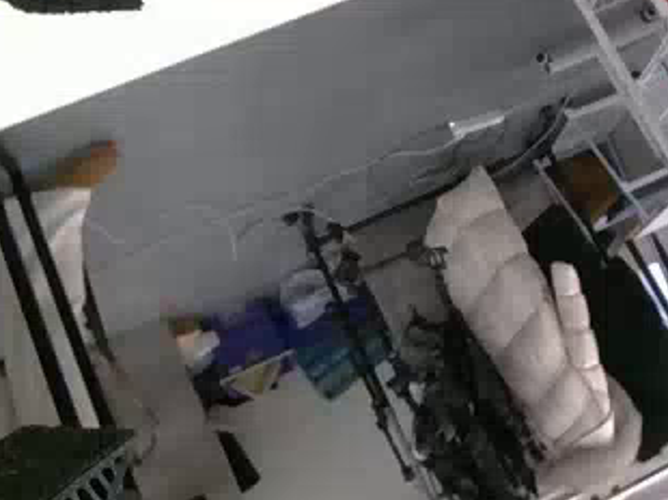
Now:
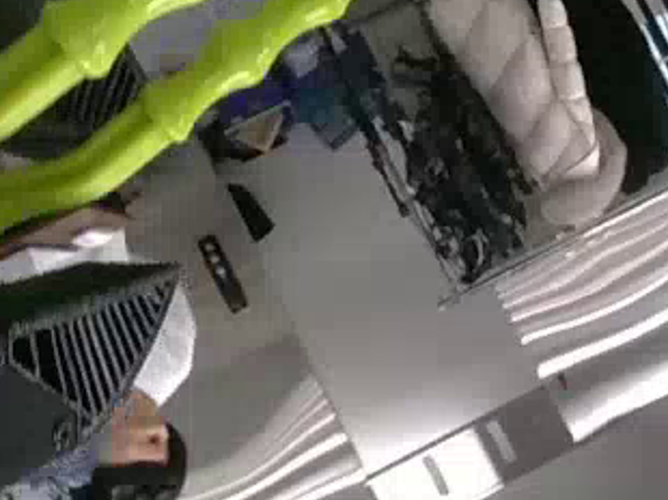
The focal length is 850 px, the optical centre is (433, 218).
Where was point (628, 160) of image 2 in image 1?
[643, 429]
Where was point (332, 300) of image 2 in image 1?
out of view
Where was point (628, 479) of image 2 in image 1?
out of view
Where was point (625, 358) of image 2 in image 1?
out of view
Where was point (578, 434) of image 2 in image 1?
out of view
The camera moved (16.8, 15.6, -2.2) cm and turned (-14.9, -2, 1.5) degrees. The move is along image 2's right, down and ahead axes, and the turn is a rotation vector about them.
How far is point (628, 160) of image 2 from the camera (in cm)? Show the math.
Match in image 1: (643, 429)
Lens distortion: small
Corrected for the turn = (643, 429) rotated by (14.9, 2, -1.5) degrees = (671, 199)
Disparity in x = 671 - 628 = 43 px
Pixels from centre = 671 - 433 = 238 px
Depth = (focal length * move right - pixels from centre * move ahead) / disparity = (850 * 16.8 - 238 * (-2.2)) / 43 = (14280 - (-523.6)) / 43 = 14803.6 / 43 = 344.3 cm
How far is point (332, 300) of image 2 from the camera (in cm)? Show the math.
Match in image 1: out of view, so can't triangulate
Depth ~ 505.4 cm
